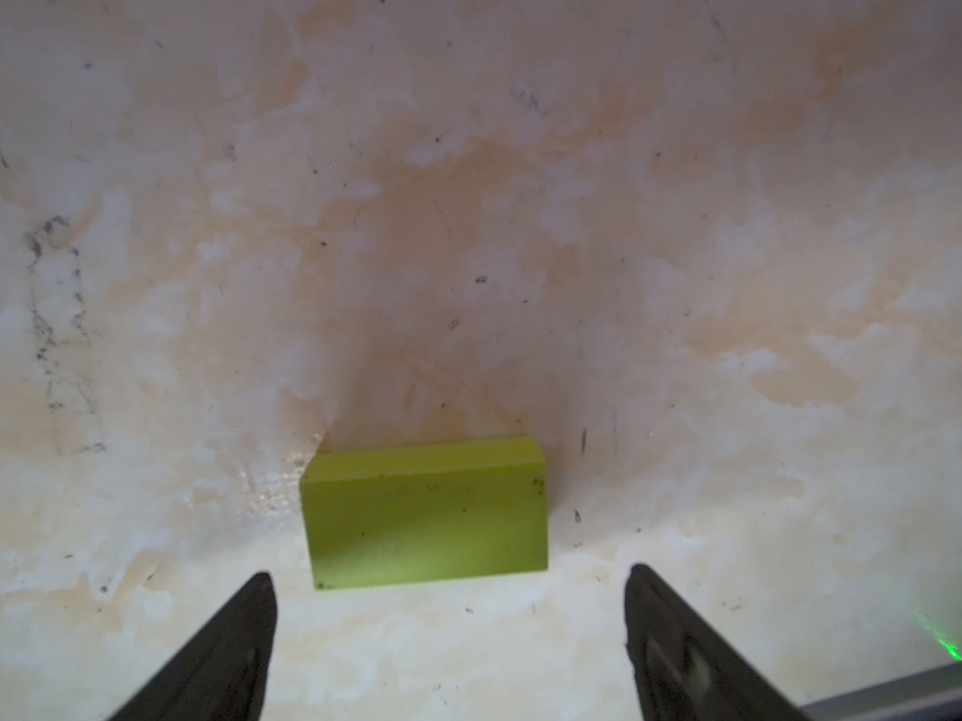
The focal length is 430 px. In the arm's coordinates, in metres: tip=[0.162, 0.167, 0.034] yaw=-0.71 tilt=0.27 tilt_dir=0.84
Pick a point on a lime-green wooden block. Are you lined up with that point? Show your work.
Lime-green wooden block: at (437, 511)
Going straight down, the gripper lands at: (444, 563)
Gap right in the image ≈ -0.001 m
Gap up in the image ≈ 0.014 m
Image right, in the arm's axes = (cos(yaw), sin(yaw)) = (cos(-0.71), sin(-0.71)) = (0.758, -0.652)
Image up, in the arm's axes = (-sin(yaw), cos(yaw)) = (0.652, 0.758)
Move = gap right × image right + gap up × image up = -0.001 × (0.758, -0.652) + 0.014 × (0.652, 0.758) = (0.008, 0.011) m
New position = tip + move = (0.162, 0.167) + (0.008, 0.011) = (0.170, 0.178) m
Length of the move = √(0.008² + 0.011²) = 0.014 m
Lined up (within 0.02 m)? 0.014 < 0.02, so yes
